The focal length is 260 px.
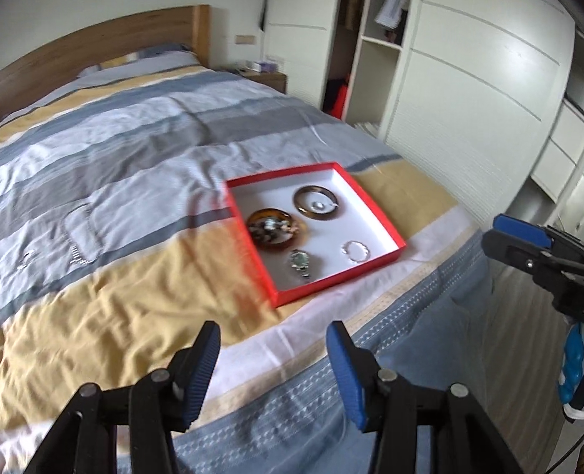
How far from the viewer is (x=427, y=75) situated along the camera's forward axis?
2.967 ft

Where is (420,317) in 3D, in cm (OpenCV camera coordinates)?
(16.5, 9.8, 28.5)

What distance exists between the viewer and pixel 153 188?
0.393 metres

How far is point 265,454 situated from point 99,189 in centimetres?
49.7

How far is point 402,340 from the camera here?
24.8 cm

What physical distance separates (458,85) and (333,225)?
3.413 feet

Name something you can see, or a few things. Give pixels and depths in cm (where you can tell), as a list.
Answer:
- striped quilt [111, 167]: 43.1 cm
- white floor [515, 353]
- clear bracelet [355, 252]
- brown ring dish [317, 203]
- white wardrobe [465, 83]
- silver watch [300, 263]: 33.3 cm

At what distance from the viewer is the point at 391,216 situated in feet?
1.388

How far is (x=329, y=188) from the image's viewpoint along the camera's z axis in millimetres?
453

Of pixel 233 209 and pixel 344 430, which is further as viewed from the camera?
pixel 233 209

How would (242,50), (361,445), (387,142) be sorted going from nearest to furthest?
(361,445) < (387,142) < (242,50)

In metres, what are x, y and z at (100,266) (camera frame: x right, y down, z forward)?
(-0.258, 0.035, 0.274)

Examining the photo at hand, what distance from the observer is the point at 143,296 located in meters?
0.261

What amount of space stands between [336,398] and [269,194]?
1.043ft

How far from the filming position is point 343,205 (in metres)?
0.429

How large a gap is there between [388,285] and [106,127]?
850mm

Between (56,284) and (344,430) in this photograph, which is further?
(56,284)

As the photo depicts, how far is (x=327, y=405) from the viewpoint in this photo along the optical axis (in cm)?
20.9
